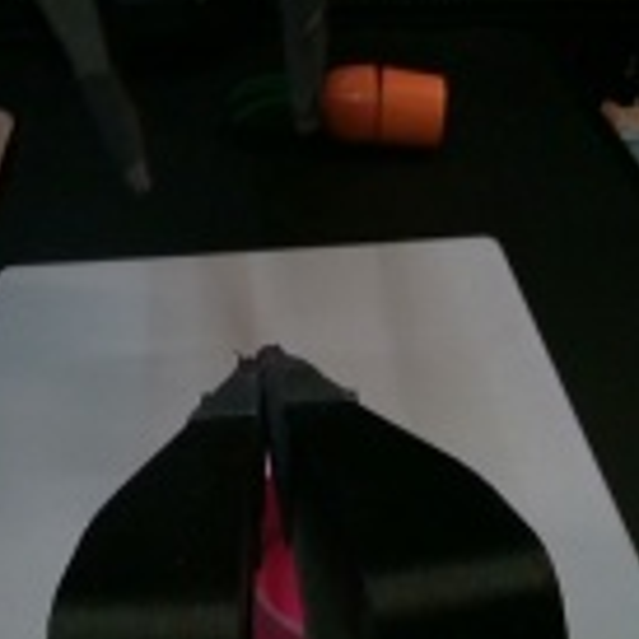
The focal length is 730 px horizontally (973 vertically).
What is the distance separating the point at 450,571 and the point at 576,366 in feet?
0.991

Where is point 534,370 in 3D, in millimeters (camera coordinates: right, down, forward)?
(100, 18, 355)

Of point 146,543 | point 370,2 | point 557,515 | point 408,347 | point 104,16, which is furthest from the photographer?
point 370,2

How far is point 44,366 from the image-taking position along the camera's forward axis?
0.335 m

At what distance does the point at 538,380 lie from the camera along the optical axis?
35.2cm

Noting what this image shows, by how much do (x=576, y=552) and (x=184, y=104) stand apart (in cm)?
32.4

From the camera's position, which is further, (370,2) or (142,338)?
(370,2)

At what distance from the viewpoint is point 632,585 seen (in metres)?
0.289

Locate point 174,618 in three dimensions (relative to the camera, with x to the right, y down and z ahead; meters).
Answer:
(-0.014, 0.022, 0.072)

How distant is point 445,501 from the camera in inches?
3.40

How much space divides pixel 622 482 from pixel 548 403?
40 mm

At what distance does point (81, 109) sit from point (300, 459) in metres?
0.423

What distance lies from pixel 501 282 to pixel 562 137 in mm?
136

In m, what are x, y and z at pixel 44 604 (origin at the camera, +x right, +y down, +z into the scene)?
(-0.101, 0.079, 0.264)

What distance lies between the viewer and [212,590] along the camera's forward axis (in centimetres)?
7.4

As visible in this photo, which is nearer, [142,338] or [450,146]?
[142,338]

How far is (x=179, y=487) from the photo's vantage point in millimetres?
92

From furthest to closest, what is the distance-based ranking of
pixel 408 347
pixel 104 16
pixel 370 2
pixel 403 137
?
pixel 370 2 → pixel 403 137 → pixel 408 347 → pixel 104 16

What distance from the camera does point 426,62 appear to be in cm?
54.1

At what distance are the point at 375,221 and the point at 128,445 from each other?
0.178 meters

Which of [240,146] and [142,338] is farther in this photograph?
[240,146]

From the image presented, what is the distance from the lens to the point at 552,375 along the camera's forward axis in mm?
354

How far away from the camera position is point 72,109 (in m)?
0.477
